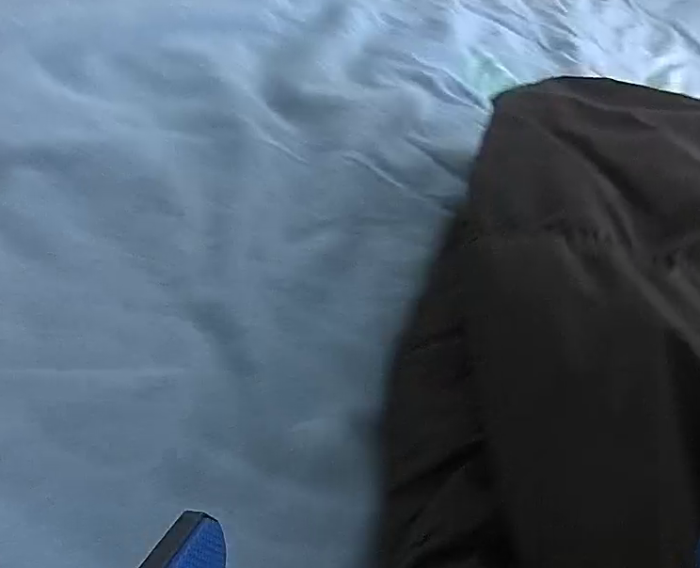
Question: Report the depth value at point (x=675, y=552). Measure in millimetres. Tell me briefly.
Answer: 109 mm from the camera.

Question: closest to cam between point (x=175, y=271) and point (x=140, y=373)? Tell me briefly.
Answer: Point (x=140, y=373) is nearer the lens.

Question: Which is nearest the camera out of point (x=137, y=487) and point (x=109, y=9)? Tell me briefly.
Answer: Should be point (x=137, y=487).

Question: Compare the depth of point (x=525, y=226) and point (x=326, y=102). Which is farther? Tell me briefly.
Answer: Point (x=326, y=102) lies farther out.

